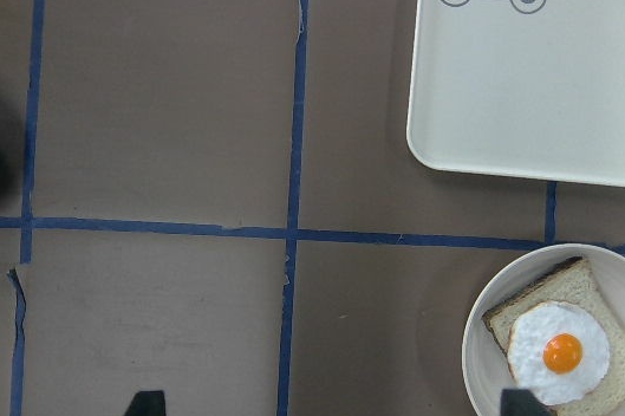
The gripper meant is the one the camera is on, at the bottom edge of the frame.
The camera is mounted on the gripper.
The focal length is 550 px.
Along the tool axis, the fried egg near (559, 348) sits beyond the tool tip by 30.8 centimetres.
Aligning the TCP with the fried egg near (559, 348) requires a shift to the right.
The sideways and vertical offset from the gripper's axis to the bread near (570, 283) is 23.9 centimetres right and 4.7 centimetres down.
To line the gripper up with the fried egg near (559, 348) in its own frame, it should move 22.3 centimetres right and 9.9 centimetres down.
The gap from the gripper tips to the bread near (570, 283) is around 40.8 centimetres.
